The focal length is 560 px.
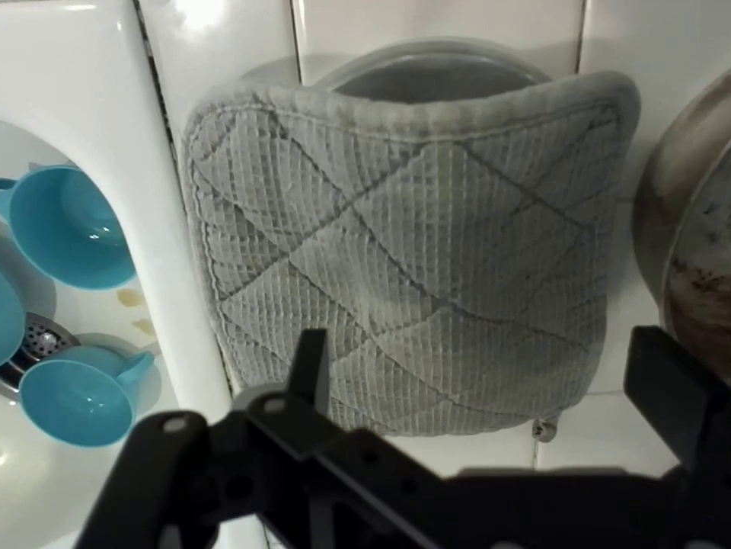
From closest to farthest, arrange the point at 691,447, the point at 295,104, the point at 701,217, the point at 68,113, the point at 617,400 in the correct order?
the point at 691,447, the point at 295,104, the point at 68,113, the point at 701,217, the point at 617,400

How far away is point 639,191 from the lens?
23.9 cm

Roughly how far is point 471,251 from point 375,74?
7.3 cm

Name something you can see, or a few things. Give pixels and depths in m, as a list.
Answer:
- grey quilted potholder (397, 252): 0.182 m
- silver lid (430, 77): 0.197 m
- sink (167, 304): 0.269 m

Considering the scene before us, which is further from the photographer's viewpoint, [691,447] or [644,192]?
[644,192]

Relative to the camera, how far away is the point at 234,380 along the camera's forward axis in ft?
0.94

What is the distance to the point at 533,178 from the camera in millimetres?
172

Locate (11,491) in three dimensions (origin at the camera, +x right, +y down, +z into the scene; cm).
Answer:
(-37.3, 22.9, 59.6)

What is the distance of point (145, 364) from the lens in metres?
0.50

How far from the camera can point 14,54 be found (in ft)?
0.70

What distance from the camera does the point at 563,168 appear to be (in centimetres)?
17.8

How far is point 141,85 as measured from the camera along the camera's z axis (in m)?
0.22

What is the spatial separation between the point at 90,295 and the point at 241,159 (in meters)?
0.36

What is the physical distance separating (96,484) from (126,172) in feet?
1.55

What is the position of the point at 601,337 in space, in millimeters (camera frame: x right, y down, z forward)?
(105, 28, 246)

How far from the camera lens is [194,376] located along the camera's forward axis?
0.29 m

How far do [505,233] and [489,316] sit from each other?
0.121 feet

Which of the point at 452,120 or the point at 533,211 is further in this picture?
the point at 533,211
